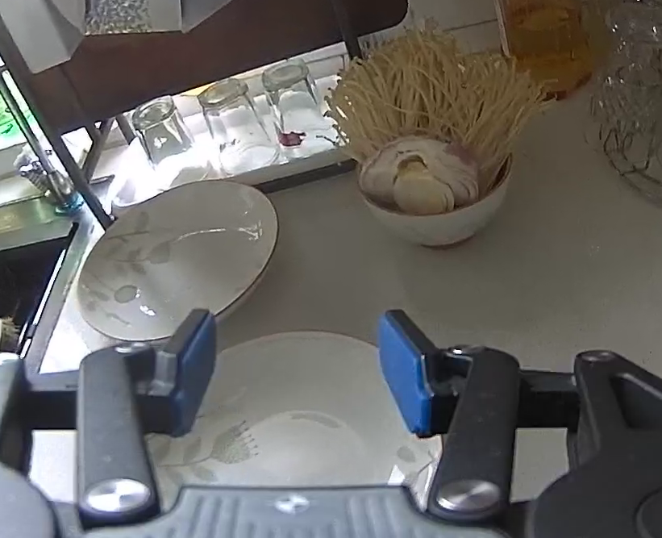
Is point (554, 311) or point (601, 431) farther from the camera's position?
point (554, 311)

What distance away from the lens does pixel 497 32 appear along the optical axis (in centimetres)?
61.3

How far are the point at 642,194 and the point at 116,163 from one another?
58.6 cm

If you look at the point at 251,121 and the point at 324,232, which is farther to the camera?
the point at 251,121

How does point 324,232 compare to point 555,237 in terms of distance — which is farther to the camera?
point 324,232

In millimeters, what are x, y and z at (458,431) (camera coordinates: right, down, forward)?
(16, 21, 74)

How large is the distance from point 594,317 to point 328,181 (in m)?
0.280

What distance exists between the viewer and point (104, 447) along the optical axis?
67 millimetres

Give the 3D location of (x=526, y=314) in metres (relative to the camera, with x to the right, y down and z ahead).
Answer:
(0.136, 0.035, 0.401)

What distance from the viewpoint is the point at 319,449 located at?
1.194ft

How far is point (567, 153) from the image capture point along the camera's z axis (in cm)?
49.8

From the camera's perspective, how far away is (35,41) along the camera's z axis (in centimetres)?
44.2

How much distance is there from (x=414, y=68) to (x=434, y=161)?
0.091m

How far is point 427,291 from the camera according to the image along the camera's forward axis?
44.0 centimetres

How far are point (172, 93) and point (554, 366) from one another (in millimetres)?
441

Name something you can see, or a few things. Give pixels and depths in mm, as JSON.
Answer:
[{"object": "small plate", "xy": [310, 408], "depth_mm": 385}]

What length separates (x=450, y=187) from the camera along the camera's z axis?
0.387m

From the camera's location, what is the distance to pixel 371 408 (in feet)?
1.202
